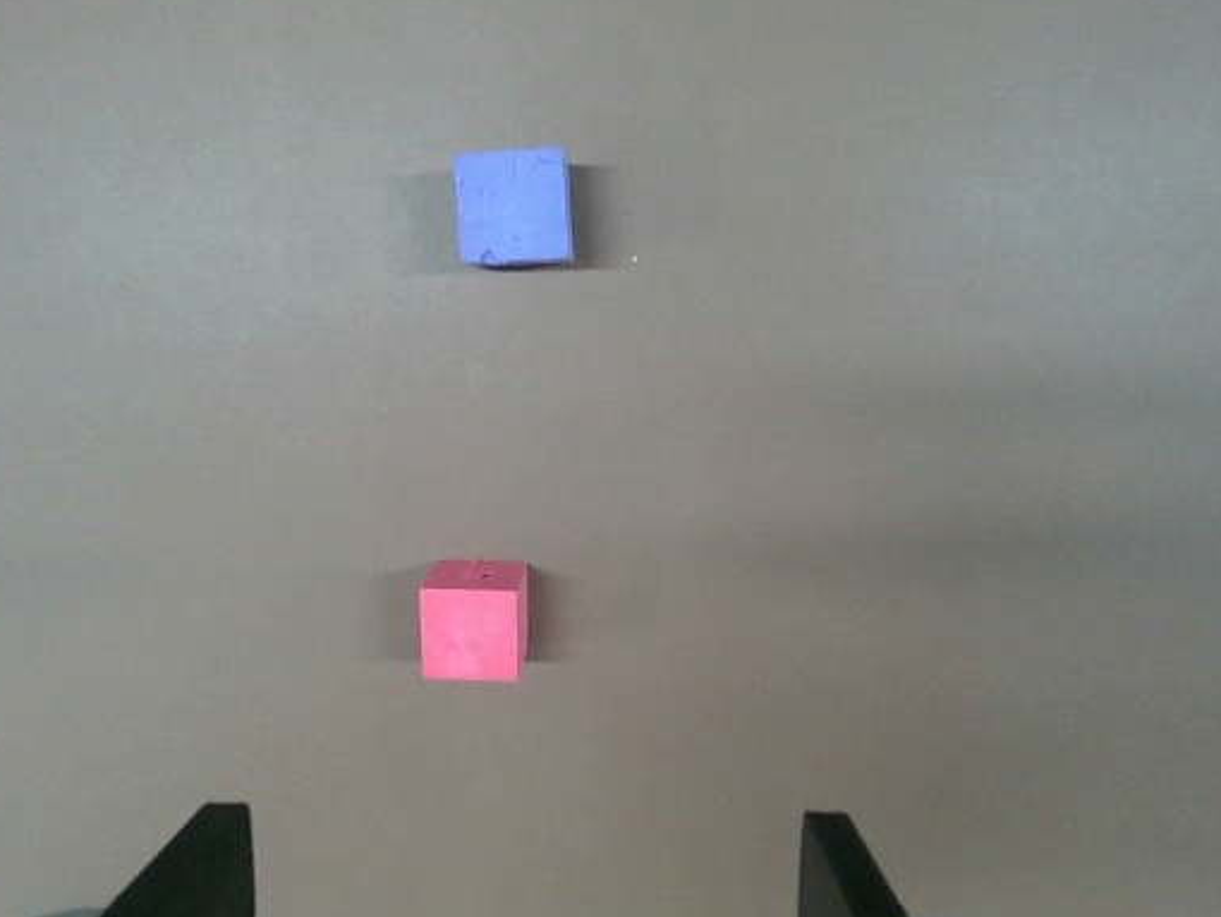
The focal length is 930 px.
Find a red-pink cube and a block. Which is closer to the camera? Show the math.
Red-pink cube: at (470, 597), depth ≈ 56.4 cm
Block: at (513, 192), depth ≈ 51.0 cm
Depths: 51.0 < 56.4
Closer to the camera: block
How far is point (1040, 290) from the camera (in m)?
0.57
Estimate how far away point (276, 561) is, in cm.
62.5
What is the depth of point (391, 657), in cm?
63.7
